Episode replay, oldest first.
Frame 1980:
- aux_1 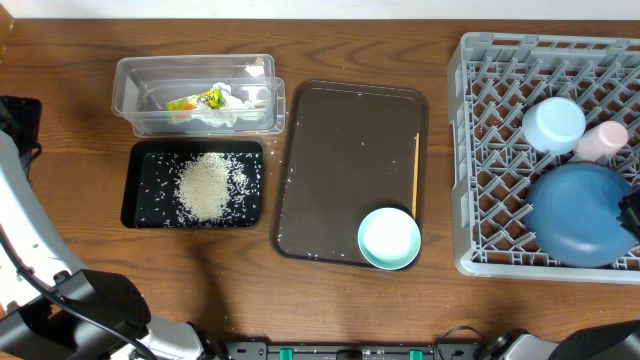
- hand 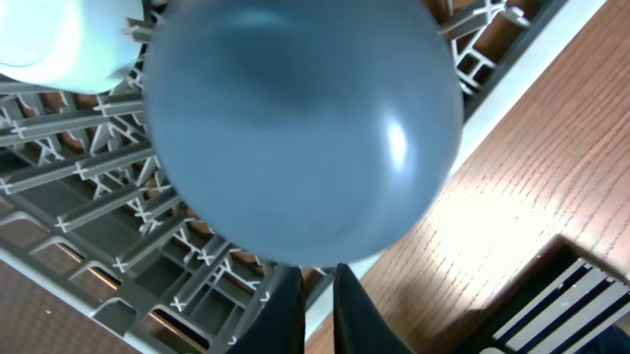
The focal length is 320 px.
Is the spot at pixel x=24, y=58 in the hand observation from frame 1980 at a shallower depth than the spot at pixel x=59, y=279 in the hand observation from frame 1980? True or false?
True
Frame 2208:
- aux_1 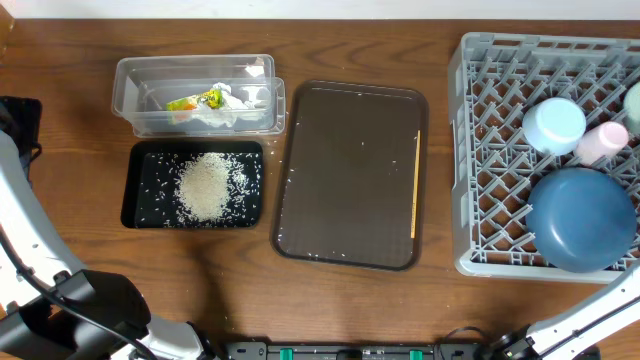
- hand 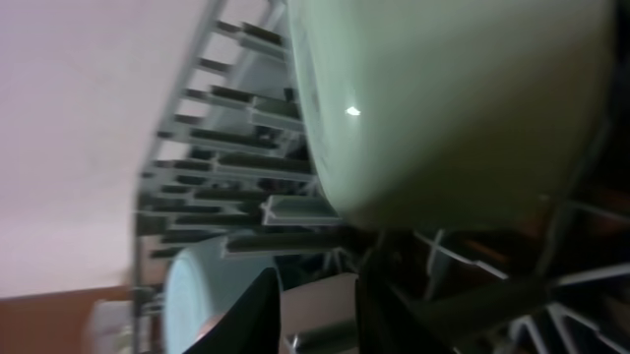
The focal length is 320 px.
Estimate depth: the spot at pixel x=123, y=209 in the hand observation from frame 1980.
13.2 inches
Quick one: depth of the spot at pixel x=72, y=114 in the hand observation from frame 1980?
11.6 inches
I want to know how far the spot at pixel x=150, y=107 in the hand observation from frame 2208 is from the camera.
18.6 inches
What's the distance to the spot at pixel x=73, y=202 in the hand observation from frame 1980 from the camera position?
12.5 inches
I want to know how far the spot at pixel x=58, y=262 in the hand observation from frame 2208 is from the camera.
35.9 inches
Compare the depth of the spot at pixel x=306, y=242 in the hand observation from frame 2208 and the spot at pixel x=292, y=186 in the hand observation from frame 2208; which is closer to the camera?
The spot at pixel x=306, y=242 in the hand observation from frame 2208
